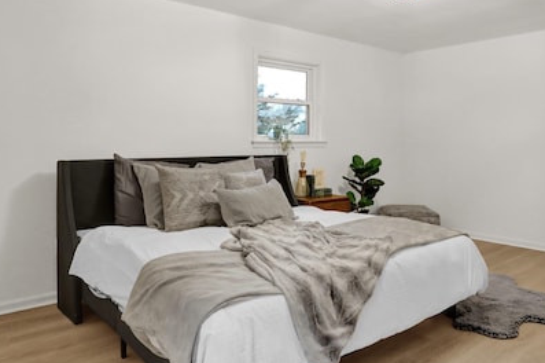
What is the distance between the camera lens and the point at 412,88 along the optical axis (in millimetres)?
5877

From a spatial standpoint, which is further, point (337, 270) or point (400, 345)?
point (400, 345)

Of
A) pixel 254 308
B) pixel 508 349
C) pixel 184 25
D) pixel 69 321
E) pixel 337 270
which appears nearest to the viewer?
pixel 254 308

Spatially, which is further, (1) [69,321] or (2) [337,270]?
(1) [69,321]

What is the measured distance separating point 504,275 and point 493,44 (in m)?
2.79

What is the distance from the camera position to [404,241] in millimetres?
2571

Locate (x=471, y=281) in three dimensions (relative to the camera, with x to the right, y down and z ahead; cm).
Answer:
(128, 64, 278)

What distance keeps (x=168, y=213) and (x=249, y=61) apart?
1989mm

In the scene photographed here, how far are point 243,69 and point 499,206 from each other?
11.0ft

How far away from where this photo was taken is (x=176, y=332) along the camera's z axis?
1814 millimetres

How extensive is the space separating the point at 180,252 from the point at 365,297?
39.8 inches

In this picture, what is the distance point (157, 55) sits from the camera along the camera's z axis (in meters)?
3.88

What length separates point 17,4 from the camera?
3.27m

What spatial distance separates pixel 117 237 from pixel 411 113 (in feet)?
14.4

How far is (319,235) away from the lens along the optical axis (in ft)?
8.97

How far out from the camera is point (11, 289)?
3.42 meters

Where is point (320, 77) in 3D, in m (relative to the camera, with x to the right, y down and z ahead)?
(0.57, -1.21, 5.06)

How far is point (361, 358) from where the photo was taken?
253cm

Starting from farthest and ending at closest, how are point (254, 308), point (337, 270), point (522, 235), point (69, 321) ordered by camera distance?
point (522, 235) > point (69, 321) > point (337, 270) > point (254, 308)

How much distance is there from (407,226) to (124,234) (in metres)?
1.83

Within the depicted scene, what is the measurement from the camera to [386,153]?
19.1 ft

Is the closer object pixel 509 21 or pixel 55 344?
pixel 55 344

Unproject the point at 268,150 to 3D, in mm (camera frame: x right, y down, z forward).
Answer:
(-29, -335, 4723)
